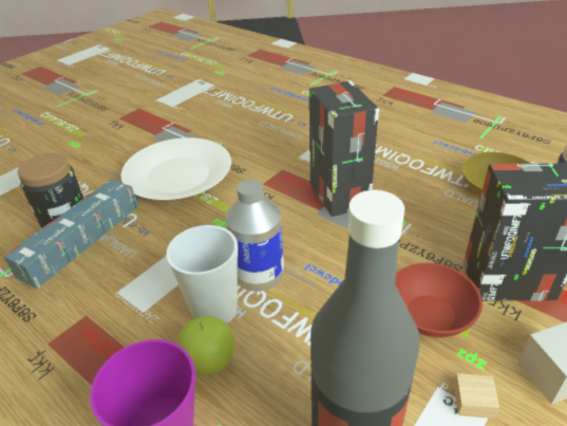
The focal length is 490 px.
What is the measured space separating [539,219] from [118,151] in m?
0.695

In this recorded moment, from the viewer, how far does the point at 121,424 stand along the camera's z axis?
47.6cm

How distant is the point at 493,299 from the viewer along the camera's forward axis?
595 millimetres

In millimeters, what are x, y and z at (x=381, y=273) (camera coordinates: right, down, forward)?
(57, 35, 286)

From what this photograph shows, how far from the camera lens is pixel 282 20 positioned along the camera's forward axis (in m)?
2.400

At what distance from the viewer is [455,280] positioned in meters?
0.593

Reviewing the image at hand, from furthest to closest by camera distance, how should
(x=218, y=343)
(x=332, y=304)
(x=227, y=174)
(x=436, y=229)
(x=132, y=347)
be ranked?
(x=227, y=174)
(x=436, y=229)
(x=218, y=343)
(x=132, y=347)
(x=332, y=304)

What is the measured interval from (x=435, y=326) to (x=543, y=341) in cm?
11.4

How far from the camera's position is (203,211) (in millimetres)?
754

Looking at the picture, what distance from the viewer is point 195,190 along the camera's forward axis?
773mm

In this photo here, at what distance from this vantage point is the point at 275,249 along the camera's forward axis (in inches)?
23.42

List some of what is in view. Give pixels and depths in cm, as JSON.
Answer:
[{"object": "block", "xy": [562, 362], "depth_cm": 47.3}, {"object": "bottle", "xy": [363, 343], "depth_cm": 30.9}, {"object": "cup", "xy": [204, 257], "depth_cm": 59.0}]

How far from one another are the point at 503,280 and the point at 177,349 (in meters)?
0.374

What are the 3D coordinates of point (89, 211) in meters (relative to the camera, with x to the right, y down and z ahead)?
(-0.273, -0.002, 0.699)

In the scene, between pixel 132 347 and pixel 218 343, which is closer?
pixel 132 347

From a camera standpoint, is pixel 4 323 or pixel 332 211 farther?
pixel 332 211

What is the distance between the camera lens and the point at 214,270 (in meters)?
0.514

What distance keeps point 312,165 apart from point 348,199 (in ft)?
0.280
